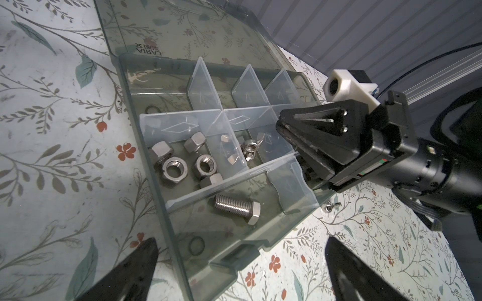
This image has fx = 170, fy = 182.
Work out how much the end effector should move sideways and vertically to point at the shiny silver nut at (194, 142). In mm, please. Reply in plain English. In the wrist camera view, aligning the jaws with the shiny silver nut at (194, 142) takes a move of 47 mm left and 16 mm up.
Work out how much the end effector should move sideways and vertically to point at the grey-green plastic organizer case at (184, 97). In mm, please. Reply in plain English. In the wrist camera view, aligning the jaws with the grey-green plastic organizer case at (184, 97) takes a move of 72 mm left and 46 mm up.
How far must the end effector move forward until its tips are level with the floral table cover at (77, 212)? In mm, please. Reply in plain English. For the fingertips to be even with the floral table cover at (77, 212), the arm must advance 34 mm.
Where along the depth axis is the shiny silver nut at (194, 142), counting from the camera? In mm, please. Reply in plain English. In camera coordinates, the shiny silver nut at (194, 142) has a depth of 174 mm.
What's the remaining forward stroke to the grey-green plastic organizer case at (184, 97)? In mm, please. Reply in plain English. Moving straight along its axis, the tool tip reaches the level of the grey-green plastic organizer case at (184, 97) after 162 mm.
